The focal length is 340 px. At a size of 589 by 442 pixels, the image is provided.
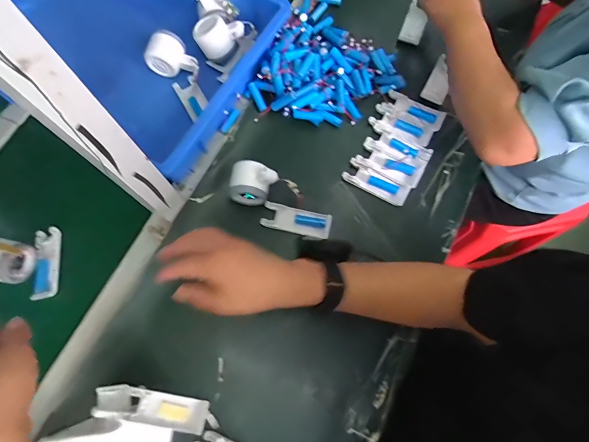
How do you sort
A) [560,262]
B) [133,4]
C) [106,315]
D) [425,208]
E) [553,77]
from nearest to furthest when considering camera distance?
1. [560,262]
2. [553,77]
3. [106,315]
4. [425,208]
5. [133,4]

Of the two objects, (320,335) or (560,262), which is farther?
(320,335)

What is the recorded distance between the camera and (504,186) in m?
0.70

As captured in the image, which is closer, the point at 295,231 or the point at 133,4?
the point at 295,231

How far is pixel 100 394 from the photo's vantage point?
0.44 m

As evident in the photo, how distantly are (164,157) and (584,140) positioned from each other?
59.1cm

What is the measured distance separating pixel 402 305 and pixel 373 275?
0.05 meters

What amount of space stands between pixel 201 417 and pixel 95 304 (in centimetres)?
22.0

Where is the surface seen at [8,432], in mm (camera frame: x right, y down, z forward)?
(-218, 161, 257)

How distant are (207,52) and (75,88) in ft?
1.26

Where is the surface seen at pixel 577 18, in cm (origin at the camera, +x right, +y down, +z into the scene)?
(45.0, -32.2, 53.8)

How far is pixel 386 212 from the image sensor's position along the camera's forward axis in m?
0.55

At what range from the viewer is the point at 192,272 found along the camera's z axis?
1.218ft

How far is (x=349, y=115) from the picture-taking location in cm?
59.2

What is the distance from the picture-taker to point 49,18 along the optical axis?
65.4 centimetres

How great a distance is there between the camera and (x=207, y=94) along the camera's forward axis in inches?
24.00

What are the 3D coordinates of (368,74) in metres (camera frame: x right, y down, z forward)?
(0.133, -0.262, 0.604)

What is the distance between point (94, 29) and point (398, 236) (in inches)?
27.16

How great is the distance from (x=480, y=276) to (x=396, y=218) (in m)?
0.18

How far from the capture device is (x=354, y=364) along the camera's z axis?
488mm

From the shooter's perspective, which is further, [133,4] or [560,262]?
[133,4]

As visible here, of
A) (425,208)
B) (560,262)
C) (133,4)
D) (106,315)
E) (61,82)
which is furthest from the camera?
(133,4)

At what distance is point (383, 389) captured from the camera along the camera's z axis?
47.2 cm
